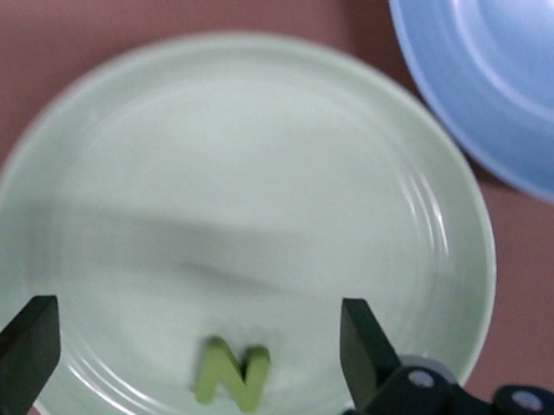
To line the hand up with the green plate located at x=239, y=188, how far left or right, and how far up or down (centimeters)? -> 1.4 centimeters to the right, then 4.0 centimeters up
Tool tip moves 2 centimeters along its heading. Still short of the green plate afterwards? Write 1 for yes and 0 for no. -> 1
